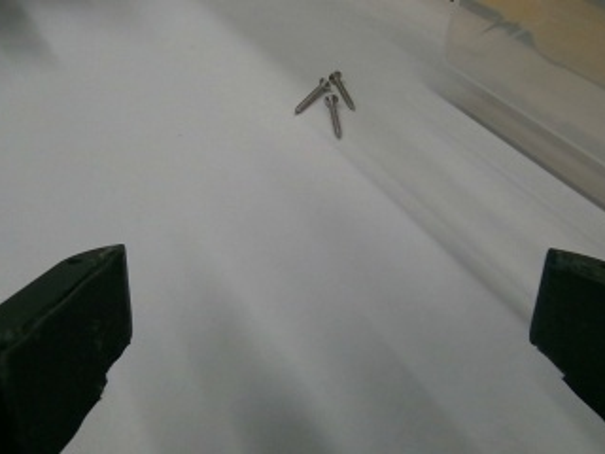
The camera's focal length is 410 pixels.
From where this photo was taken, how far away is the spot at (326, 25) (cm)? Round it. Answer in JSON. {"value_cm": 25}
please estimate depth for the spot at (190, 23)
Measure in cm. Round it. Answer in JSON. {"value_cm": 25}
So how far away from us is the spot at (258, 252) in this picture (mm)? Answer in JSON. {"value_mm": 159}
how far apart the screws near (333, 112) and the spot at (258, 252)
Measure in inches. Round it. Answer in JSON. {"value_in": 3}
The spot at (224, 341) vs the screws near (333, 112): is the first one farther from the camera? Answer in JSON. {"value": false}
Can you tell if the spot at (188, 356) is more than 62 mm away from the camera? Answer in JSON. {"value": true}
